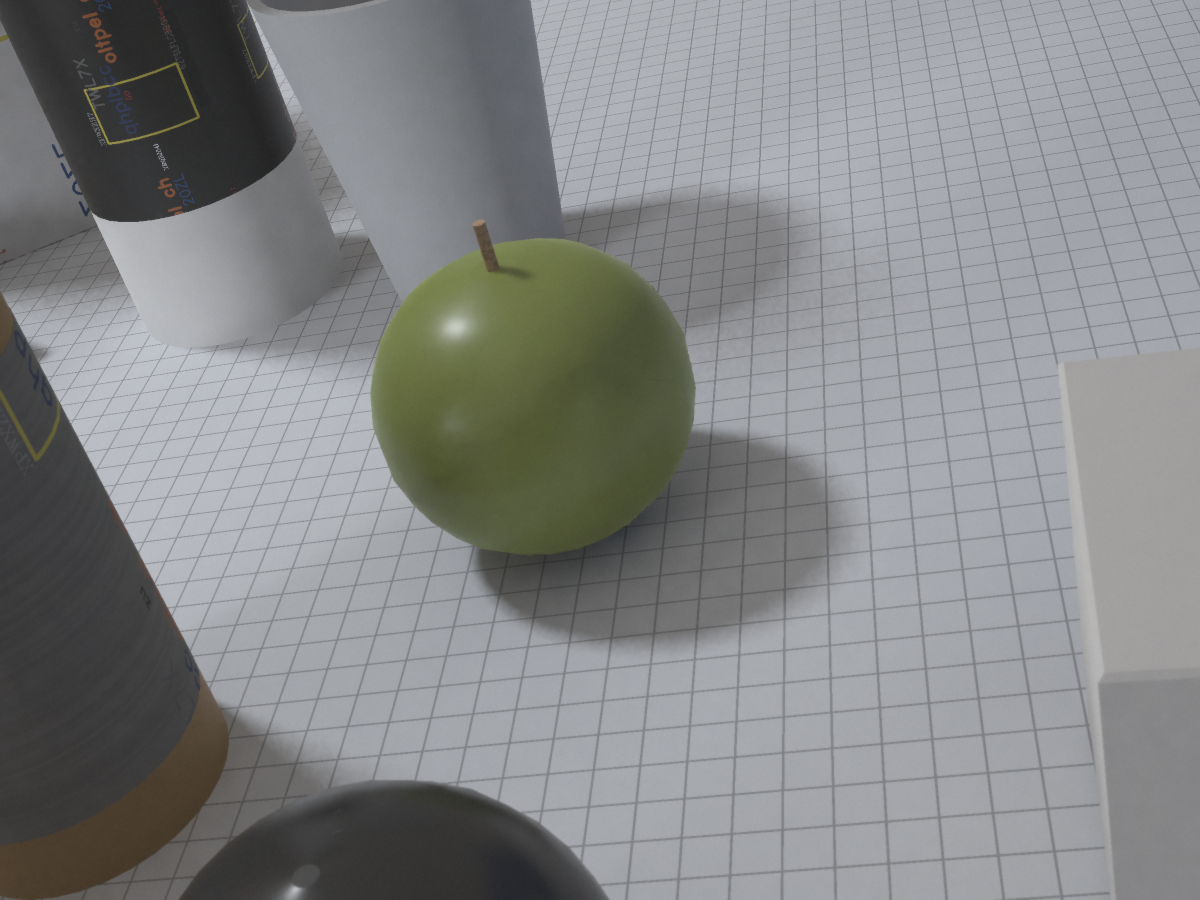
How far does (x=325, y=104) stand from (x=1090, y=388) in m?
0.229

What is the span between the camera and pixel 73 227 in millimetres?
526

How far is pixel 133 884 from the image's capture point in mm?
283

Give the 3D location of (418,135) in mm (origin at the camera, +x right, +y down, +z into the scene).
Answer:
(-44, -76, 387)

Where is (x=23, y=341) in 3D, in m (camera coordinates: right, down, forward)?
(-0.093, -0.018, 0.259)

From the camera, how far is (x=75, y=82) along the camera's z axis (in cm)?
39.8

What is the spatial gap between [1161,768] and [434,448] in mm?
155

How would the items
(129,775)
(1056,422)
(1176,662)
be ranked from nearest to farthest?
(1176,662) < (129,775) < (1056,422)

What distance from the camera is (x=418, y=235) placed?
16.03 inches

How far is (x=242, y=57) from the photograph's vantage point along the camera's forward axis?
1.356ft

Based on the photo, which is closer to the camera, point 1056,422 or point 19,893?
point 19,893

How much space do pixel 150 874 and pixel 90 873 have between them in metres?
0.010

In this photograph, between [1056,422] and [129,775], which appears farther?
[1056,422]

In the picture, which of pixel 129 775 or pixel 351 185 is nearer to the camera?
pixel 129 775

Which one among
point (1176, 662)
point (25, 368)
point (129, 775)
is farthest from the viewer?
point (129, 775)

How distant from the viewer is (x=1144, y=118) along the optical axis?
42.0 cm

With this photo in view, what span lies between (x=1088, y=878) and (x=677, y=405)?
4.60 inches

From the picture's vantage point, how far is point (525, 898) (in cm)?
18.8

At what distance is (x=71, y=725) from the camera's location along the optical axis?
269 mm

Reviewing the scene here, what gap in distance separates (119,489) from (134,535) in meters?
0.023

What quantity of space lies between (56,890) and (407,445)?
3.99 inches

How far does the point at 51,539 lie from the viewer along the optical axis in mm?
258

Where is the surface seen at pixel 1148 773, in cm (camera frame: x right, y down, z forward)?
(6.3, 3.7, 18.3)
